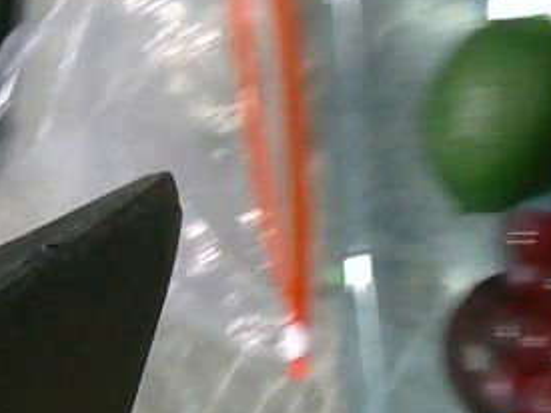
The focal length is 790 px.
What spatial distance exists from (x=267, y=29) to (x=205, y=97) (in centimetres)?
11.7

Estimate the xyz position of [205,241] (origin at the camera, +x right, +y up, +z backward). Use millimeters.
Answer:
(-41, -20, -501)

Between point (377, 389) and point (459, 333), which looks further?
point (377, 389)

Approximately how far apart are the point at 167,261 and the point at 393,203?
0.264 m

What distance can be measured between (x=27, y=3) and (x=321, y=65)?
0.297 meters

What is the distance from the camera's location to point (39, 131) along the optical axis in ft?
2.013

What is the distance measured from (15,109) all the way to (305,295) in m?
0.357

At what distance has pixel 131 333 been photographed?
13.8 cm

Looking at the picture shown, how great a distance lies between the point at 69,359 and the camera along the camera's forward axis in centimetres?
11.7

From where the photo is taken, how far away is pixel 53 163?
605 millimetres

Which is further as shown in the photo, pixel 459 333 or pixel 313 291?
pixel 313 291

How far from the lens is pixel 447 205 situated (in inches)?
15.08

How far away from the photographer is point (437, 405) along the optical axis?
0.393 m

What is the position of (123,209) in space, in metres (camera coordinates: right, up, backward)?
(-0.024, 0.000, -0.133)

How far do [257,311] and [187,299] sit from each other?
5.8 cm

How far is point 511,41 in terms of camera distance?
0.299m

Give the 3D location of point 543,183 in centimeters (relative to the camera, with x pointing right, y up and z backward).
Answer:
(10.8, 0.8, -31.0)

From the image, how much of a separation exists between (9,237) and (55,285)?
55.9 cm

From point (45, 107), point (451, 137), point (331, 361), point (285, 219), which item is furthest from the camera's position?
point (45, 107)

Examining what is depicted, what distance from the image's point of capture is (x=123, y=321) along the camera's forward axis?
0.439 ft

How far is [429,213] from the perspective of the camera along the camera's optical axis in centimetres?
39.1

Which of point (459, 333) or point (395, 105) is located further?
point (395, 105)

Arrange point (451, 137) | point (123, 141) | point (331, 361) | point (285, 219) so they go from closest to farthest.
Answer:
point (451, 137) < point (285, 219) < point (331, 361) < point (123, 141)
